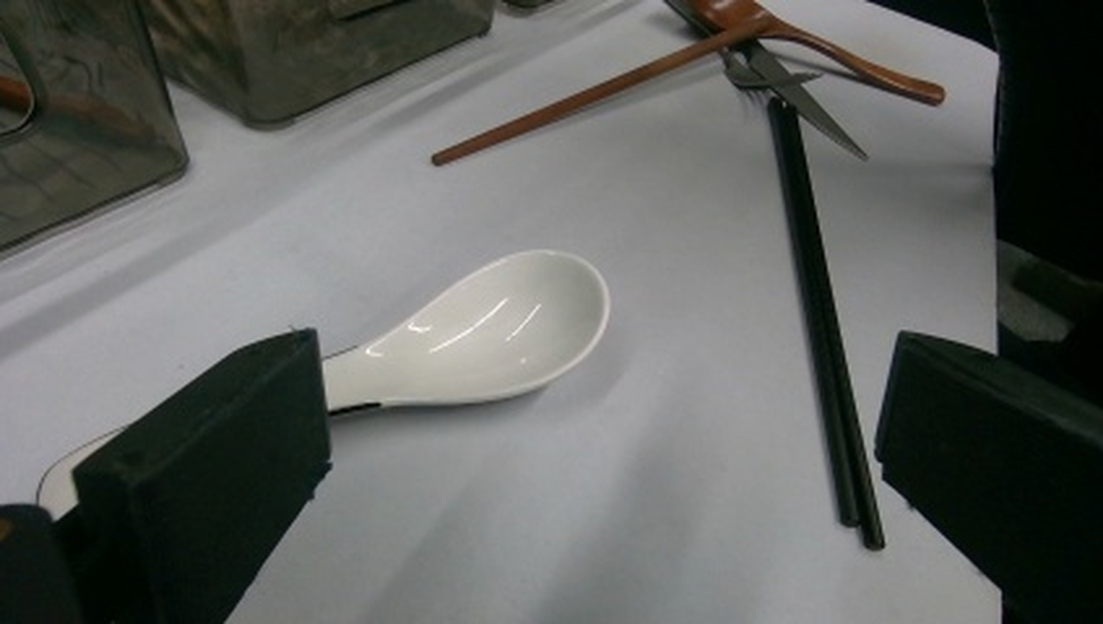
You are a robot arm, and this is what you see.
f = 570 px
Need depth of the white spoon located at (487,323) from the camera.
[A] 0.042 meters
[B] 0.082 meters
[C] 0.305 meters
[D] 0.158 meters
D
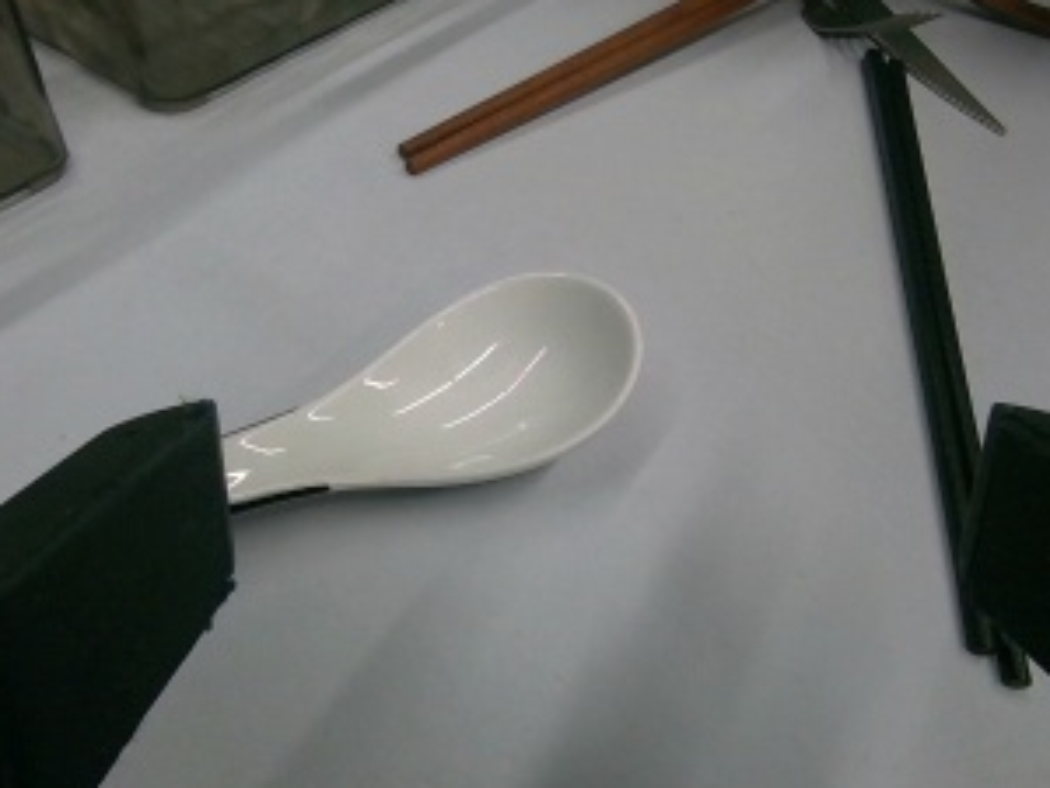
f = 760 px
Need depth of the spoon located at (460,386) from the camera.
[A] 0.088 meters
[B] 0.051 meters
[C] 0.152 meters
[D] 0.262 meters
C
